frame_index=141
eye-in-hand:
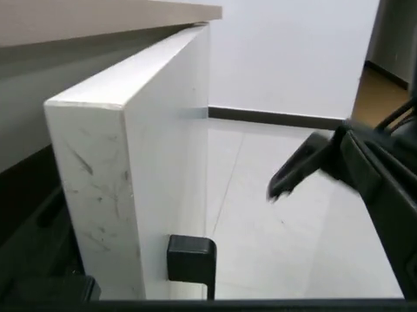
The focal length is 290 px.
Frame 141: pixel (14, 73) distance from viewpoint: 0.14 metres
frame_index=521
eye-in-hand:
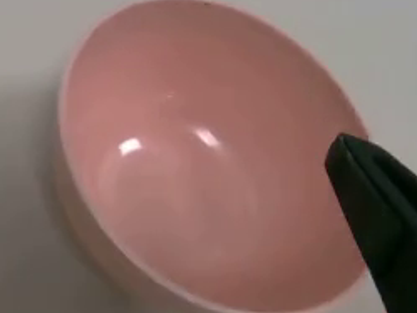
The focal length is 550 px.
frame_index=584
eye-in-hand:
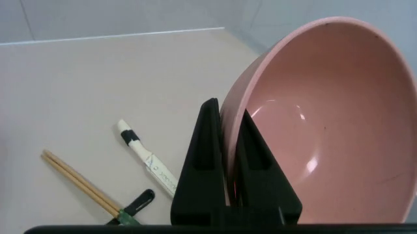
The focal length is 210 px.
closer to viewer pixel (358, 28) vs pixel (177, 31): Pixel (358, 28)
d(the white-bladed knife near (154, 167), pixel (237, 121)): 0.30 metres
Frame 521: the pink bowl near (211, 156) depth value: 0.32 metres
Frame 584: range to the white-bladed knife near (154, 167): 0.36 metres
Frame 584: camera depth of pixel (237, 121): 0.09 metres
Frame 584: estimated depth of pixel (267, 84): 0.15 metres
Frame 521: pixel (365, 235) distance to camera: 0.12 metres
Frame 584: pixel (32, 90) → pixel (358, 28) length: 0.53 metres
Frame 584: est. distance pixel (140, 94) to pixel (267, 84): 0.40 metres
